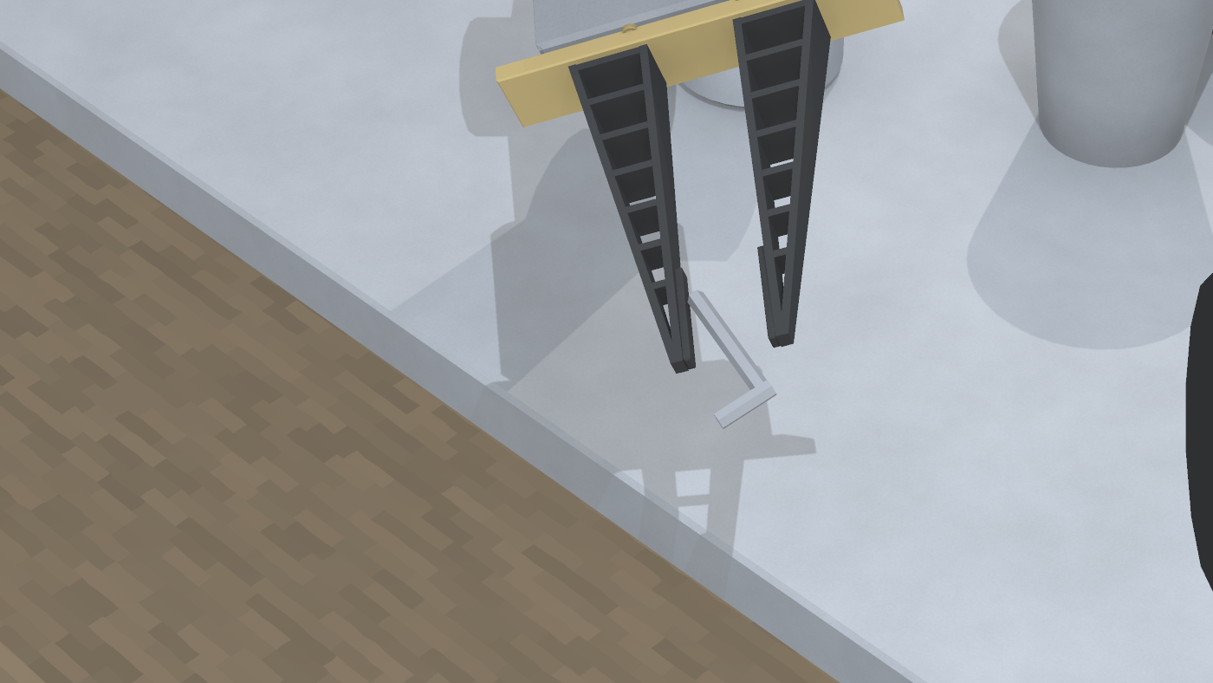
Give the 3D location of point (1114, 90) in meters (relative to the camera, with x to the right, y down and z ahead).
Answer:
(0.199, -0.098, 1.092)

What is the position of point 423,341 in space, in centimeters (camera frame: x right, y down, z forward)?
(-7.0, 0.0, 106.5)

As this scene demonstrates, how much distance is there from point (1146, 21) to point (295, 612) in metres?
0.965

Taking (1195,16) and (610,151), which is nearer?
(610,151)

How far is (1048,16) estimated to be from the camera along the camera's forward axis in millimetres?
1087

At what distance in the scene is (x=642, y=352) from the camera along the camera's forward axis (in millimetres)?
1054

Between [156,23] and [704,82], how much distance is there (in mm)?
248

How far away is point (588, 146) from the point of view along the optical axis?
45.13 inches

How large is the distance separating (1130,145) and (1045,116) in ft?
0.123

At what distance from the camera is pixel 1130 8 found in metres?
1.059

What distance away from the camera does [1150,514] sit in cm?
98.4

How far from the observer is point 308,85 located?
1.183 meters

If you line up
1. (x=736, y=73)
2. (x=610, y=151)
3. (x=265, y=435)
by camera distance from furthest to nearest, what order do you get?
1. (x=265, y=435)
2. (x=736, y=73)
3. (x=610, y=151)

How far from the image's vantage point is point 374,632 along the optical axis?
6.115 ft

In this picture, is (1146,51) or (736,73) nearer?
(1146,51)

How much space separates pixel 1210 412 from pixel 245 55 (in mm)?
613

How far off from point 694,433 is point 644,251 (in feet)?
0.884

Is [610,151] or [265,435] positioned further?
[265,435]

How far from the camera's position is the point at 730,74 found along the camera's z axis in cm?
114.6

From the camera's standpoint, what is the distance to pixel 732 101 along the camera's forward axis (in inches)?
45.48

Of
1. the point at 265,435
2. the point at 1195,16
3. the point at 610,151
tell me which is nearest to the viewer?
the point at 610,151

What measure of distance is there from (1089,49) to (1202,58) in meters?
0.052

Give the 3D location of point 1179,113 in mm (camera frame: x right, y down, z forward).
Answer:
(229, -91, 1114)
